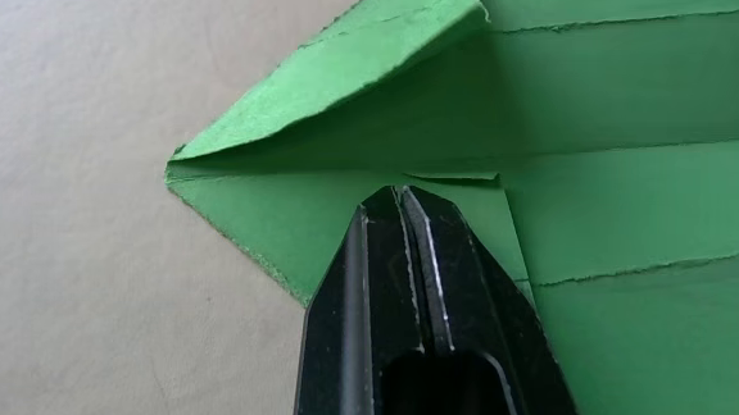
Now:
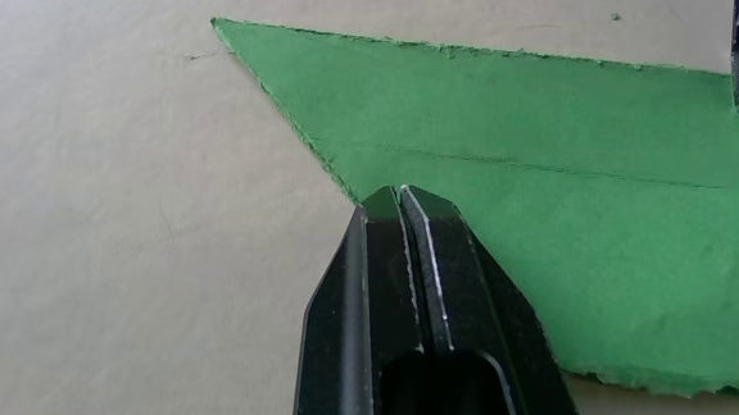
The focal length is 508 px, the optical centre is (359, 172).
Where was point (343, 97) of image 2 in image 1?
hidden
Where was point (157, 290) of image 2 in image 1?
out of view
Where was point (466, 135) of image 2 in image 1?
hidden
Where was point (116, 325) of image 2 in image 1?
out of view
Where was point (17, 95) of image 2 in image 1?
out of view
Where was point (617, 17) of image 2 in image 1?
moved
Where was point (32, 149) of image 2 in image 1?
out of view
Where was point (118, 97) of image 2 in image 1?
[104, 218]
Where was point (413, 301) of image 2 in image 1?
on the gripper
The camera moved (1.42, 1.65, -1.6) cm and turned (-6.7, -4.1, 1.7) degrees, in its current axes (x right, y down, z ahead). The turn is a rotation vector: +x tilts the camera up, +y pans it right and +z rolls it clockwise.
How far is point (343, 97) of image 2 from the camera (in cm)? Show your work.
Same point in image 1: hidden, so can't triangulate
Estimated depth: about 11.5 cm
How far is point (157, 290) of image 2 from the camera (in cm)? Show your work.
Same point in image 1: out of view, so can't triangulate
Estimated depth: about 9.8 cm
